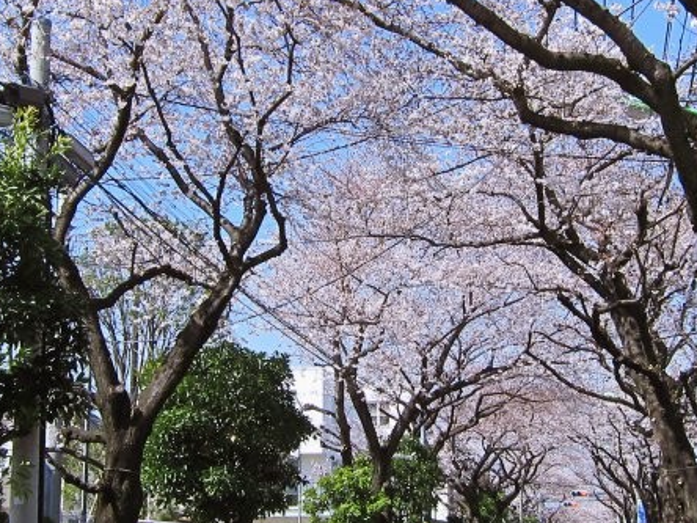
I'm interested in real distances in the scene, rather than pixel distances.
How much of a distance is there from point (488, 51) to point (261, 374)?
7.12 metres

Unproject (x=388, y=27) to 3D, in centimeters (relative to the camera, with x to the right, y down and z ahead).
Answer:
(39, -228, 1069)

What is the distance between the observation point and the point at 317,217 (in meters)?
19.2

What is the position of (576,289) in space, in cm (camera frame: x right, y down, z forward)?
(442, 55, 2098)

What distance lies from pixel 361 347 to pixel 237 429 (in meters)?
10.7

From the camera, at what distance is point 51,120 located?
11.8m

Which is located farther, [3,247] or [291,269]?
[291,269]

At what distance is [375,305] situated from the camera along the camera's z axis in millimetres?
27447

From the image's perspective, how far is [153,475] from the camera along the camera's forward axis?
17244mm

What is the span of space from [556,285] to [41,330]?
1335 centimetres

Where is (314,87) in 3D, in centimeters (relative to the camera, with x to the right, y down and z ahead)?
(-45, -233, 1466)

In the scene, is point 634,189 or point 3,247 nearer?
point 3,247

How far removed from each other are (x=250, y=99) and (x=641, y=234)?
19.3ft

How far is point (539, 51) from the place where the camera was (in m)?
8.27

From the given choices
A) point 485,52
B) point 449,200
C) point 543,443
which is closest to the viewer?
point 485,52

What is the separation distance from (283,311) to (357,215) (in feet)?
22.2

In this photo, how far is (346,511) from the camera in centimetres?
2726

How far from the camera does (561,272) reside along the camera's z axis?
2192 centimetres

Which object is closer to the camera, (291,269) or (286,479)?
(286,479)

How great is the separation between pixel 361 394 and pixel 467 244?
43.3 ft

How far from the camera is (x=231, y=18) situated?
13366 mm

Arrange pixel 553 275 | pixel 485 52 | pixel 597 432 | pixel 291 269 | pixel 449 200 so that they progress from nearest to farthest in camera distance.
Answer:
pixel 485 52, pixel 449 200, pixel 553 275, pixel 291 269, pixel 597 432

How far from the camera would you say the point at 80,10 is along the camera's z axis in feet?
43.3
